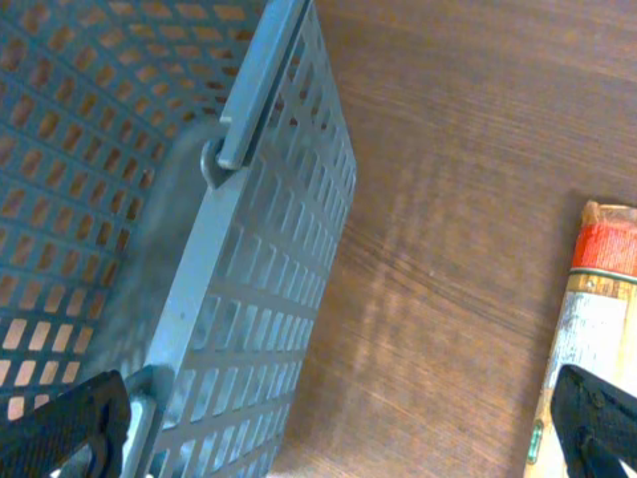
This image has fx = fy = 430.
camera depth of the surface at [248, 243] (mm) = 202
the surface at [559, 90] distance from lens (mm) = 420
depth to the surface at [154, 230] (mm) = 483
viewer distance to the surface at [216, 94] (mm) = 441
far object the surface at [434, 318] vs the surface at [116, 422] = surface at [434, 318]
d(the surface at [380, 270], the surface at [116, 422]) (mm) = 352
distance camera to the surface at [380, 270] (mm) = 428
distance from the surface at [154, 230] to the surface at [216, 94] (mm) = 162
